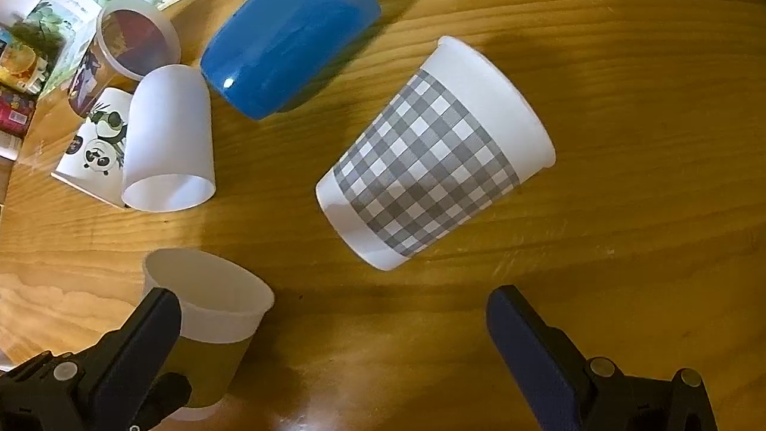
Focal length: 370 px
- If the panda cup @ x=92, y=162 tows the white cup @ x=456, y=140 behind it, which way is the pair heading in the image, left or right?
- left
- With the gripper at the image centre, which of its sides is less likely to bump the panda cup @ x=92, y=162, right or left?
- right
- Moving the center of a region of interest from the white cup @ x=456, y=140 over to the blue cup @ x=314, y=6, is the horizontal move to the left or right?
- left
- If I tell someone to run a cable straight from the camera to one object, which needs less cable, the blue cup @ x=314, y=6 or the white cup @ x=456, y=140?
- the white cup
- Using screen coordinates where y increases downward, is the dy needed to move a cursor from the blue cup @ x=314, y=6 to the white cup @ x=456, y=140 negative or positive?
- positive
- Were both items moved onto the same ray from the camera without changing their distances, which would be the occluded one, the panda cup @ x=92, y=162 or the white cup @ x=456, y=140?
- the panda cup
